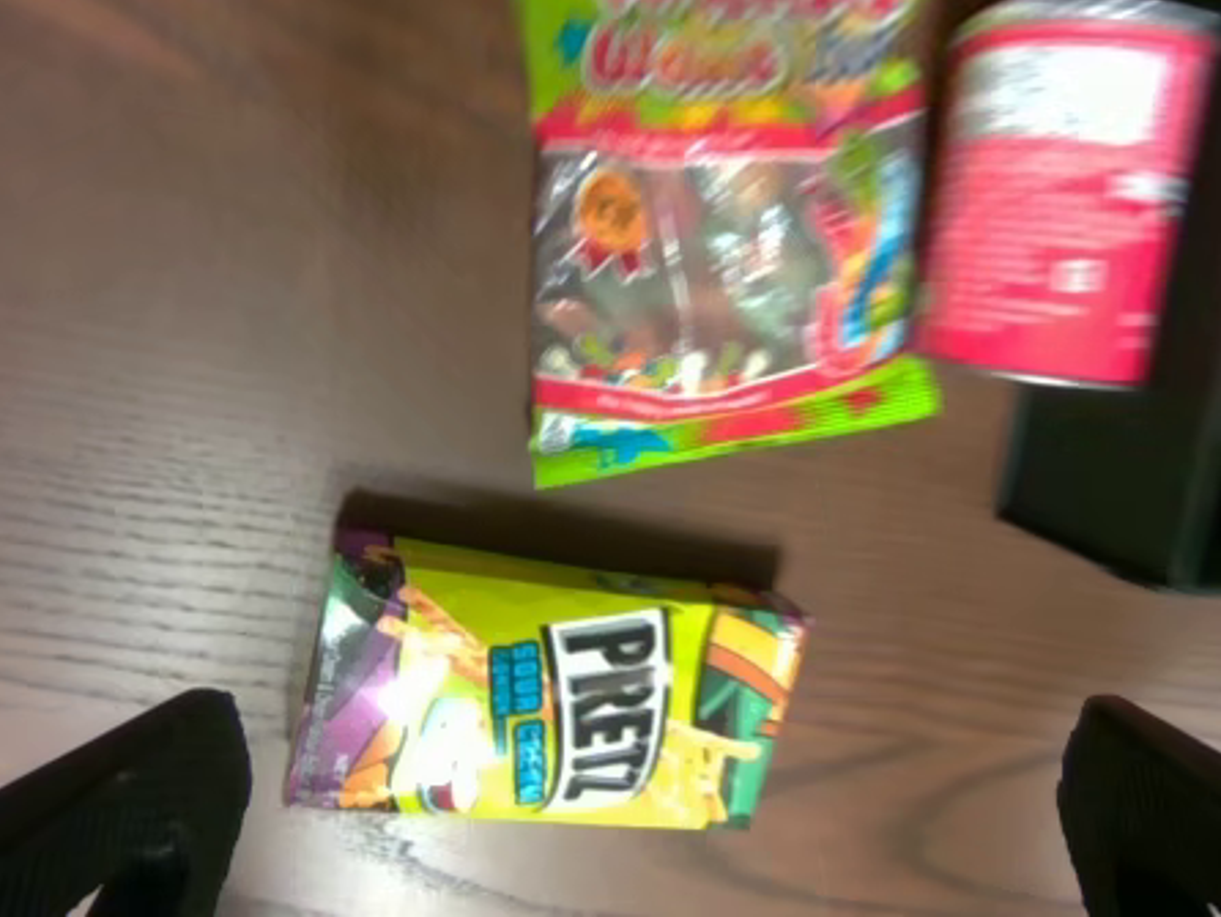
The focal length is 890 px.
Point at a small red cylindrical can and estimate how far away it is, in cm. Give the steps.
Location: (1082, 67)
Edge pixels: (945, 157), (1177, 208)
Apparent span = sqrt((1177 - 945)**2 + (208 - 157)**2) = 238 px
Real span ~ 6.4 cm
Distance from the camera = focal length * real span / apparent span = 890 * 6.4 / 238 = 23.9 cm
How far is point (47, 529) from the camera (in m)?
0.24
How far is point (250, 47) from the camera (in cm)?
22.4
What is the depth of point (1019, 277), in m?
0.25
